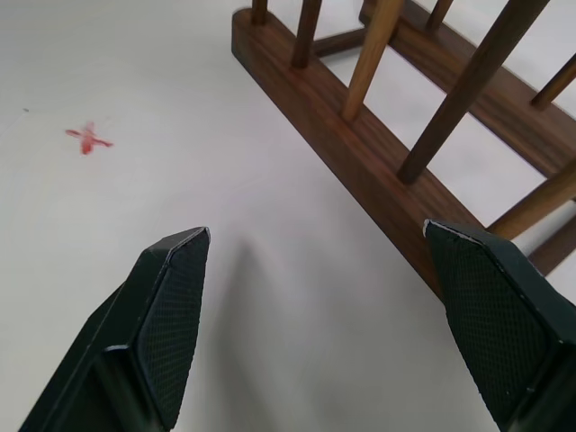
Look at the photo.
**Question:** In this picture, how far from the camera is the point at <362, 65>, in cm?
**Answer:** 13.1

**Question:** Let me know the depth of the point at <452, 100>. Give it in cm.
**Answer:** 10.7

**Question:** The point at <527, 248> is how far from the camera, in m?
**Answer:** 0.155

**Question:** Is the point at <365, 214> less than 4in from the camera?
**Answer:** No

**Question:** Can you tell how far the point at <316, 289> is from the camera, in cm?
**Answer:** 13.3

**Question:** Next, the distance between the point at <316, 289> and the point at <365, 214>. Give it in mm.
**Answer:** 44

